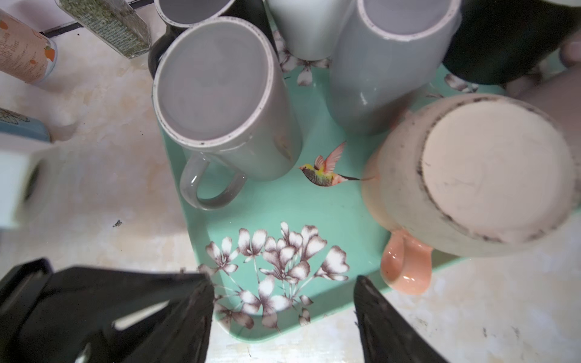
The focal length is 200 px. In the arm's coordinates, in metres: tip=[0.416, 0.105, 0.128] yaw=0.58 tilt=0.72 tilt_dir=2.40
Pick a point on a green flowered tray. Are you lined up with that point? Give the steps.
Green flowered tray: pixel (285, 247)
Spot straight below the gripper: (303, 253)
Error right in the image ≈ -0.018 m
Error up in the image ≈ 0.004 m
Image right, in the arm's axes = (cos(yaw), sin(yaw)) = (cos(0.58), sin(0.58)) = (0.836, 0.548)
Image up, in the arm's axes = (-sin(yaw), cos(yaw)) = (-0.548, 0.836)
Move = error right · image right + error up · image up = -0.018 · (0.836, 0.548) + 0.004 · (-0.548, 0.836) = (-0.017, -0.007) m
Target = tip + move = (0.416, 0.105) + (-0.017, -0.007) = (0.399, 0.098) m
Length of the move = √((-0.017)² + (-0.007)²) = 0.018 m
Lined up (within 0.02 m)? 0.018 < 0.02, so yes
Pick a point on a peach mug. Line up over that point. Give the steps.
Peach mug: pixel (473, 182)
Spot straight below the gripper: (303, 253)
Error right in the image ≈ 0.094 m
Error up in the image ≈ 0.045 m
Image right, in the arm's axes = (cos(yaw), sin(yaw)) = (cos(0.58), sin(0.58)) = (0.836, 0.548)
Image up, in the arm's axes = (-sin(yaw), cos(yaw)) = (-0.548, 0.836)
Move = error right · image right + error up · image up = 0.094 · (0.836, 0.548) + 0.045 · (-0.548, 0.836) = (0.054, 0.089) m
Target = tip + move = (0.416, 0.105) + (0.054, 0.089) = (0.470, 0.194) m
Length of the move = √(0.054² + 0.089²) = 0.104 m
Lined up already (within 0.02 m)? 0.104 ≥ 0.02, so no
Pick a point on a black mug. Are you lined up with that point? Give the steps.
Black mug: pixel (180, 13)
Spot straight below the gripper: (303, 253)
Error right in the image ≈ -0.077 m
Error up in the image ≈ 0.170 m
Image right, in the arm's axes = (cos(yaw), sin(yaw)) = (cos(0.58), sin(0.58)) = (0.836, 0.548)
Image up, in the arm's axes = (-sin(yaw), cos(yaw)) = (-0.548, 0.836)
Move = error right · image right + error up · image up = -0.077 · (0.836, 0.548) + 0.170 · (-0.548, 0.836) = (-0.158, 0.100) m
Target = tip + move = (0.416, 0.105) + (-0.158, 0.100) = (0.258, 0.205) m
Length of the move = √((-0.158)² + 0.100²) = 0.187 m
Lined up (within 0.02 m)? 0.187 ≥ 0.02, so no
